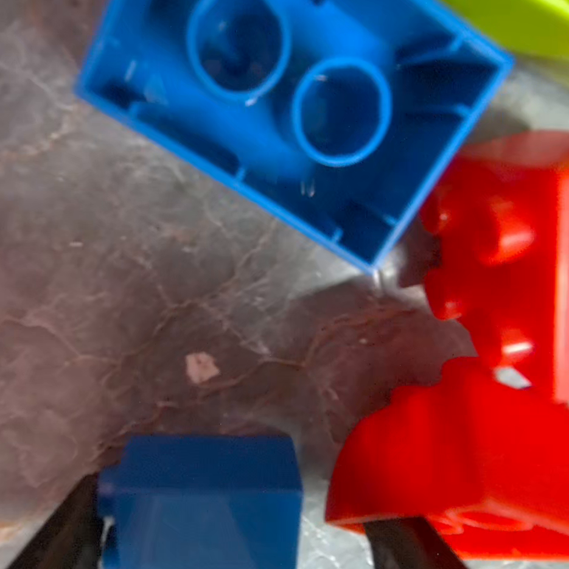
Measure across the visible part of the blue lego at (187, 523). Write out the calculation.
True span ≈ 3.9 cm
Edges: (111, 523), (299, 523)
Span in the image = 299 - 111 = 188 px
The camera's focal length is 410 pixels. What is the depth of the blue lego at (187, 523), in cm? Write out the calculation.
Depth = focal length · true span / span in the image = 410 · 3.9 / 188 = 8.5 cm
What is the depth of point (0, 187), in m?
0.079
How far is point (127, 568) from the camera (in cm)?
8.7
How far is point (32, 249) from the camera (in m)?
0.083
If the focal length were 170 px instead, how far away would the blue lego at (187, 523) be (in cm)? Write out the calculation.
Depth = focal length · true span / span in the image = 170 · 3.9 / 188 = 3.5 cm
